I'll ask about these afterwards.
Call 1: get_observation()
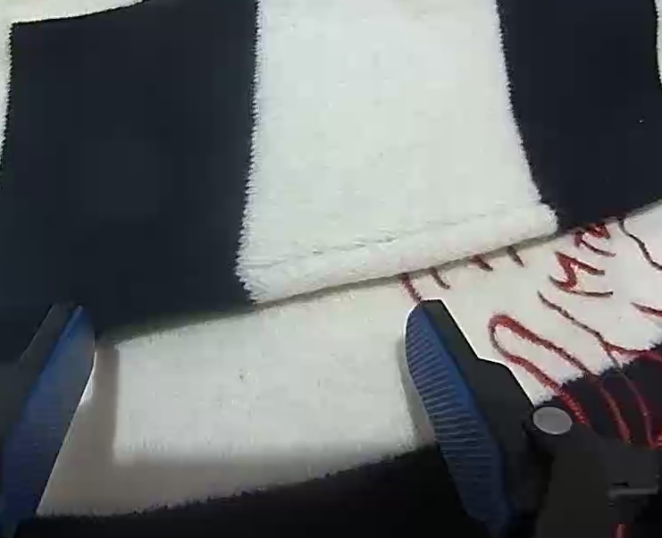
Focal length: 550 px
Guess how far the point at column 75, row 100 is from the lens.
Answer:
17.1 centimeters.
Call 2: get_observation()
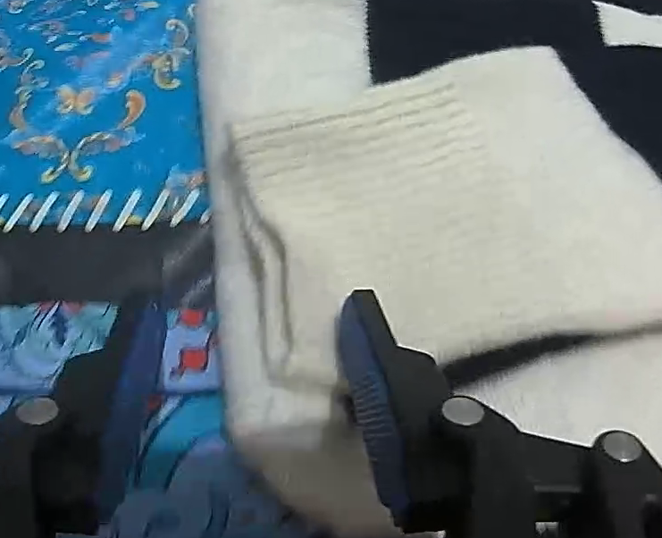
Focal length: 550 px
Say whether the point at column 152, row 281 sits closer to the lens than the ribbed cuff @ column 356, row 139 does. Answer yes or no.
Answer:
No.
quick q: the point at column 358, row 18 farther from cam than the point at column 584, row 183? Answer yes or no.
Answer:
Yes.
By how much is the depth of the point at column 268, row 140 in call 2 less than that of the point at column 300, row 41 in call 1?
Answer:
3.9 centimeters.
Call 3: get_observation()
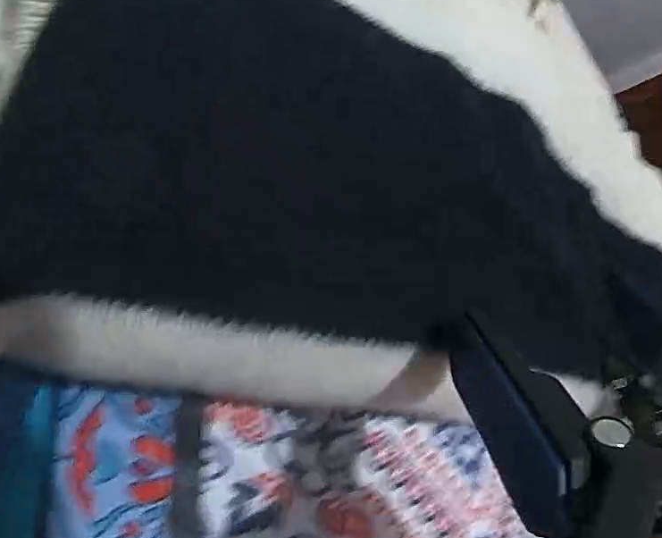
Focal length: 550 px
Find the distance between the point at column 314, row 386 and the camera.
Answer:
12.1 centimeters.
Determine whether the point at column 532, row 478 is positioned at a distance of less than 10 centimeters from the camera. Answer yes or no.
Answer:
Yes.
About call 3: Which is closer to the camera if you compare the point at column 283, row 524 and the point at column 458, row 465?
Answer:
The point at column 283, row 524.
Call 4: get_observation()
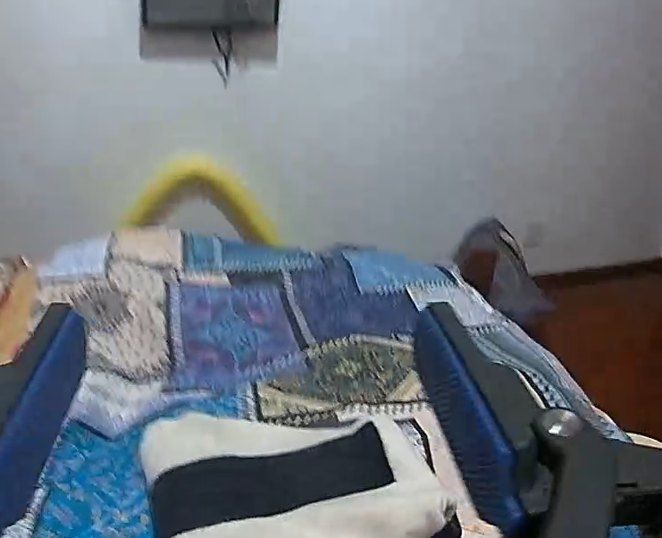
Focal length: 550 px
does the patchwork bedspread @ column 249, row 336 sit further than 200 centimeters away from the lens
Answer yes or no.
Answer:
No.
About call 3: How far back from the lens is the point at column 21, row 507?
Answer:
8.8 centimeters.
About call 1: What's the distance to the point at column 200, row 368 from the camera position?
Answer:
13.3 centimeters.
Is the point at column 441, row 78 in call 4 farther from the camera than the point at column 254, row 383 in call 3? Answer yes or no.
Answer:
Yes.
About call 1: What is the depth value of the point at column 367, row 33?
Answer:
18.8 centimeters.
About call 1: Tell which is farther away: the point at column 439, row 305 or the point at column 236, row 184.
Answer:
The point at column 236, row 184.
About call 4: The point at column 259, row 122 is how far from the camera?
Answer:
164.2 centimeters.
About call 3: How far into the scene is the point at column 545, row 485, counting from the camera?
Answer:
8.0 centimeters.
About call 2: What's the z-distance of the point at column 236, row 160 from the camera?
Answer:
14.8 centimeters.
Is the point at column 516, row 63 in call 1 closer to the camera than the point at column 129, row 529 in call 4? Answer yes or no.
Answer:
Yes.
